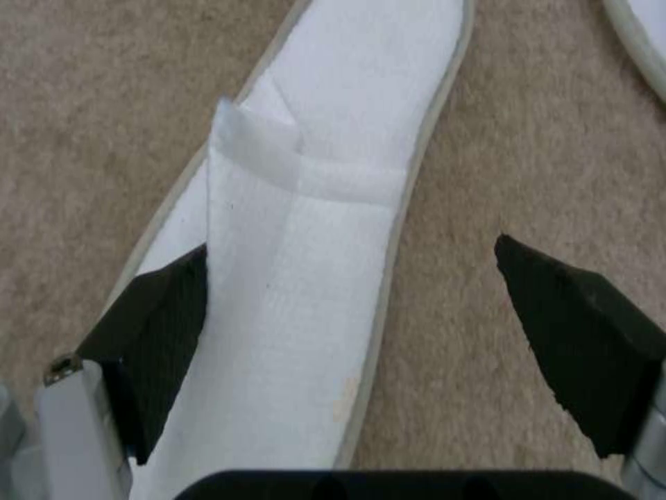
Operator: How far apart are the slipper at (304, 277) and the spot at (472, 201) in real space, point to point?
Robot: 0.101 metres
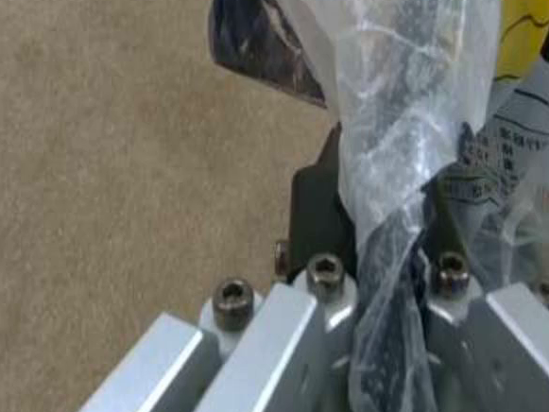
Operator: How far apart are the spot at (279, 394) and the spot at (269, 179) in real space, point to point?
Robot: 0.394 metres
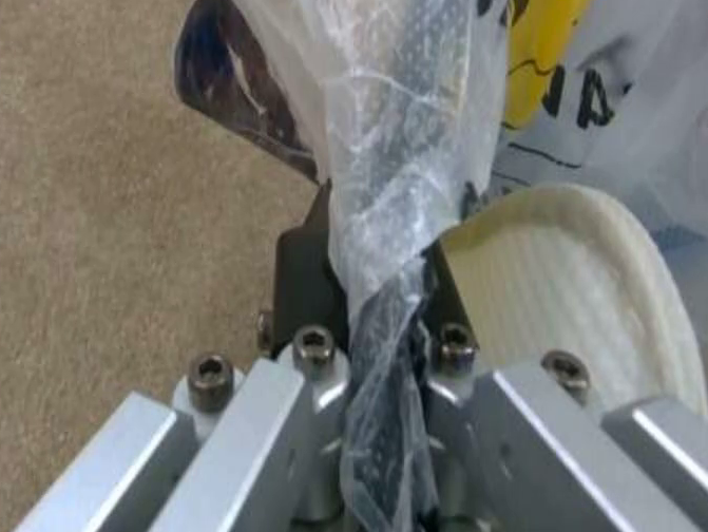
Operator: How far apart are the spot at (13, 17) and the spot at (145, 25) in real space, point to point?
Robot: 0.095 metres
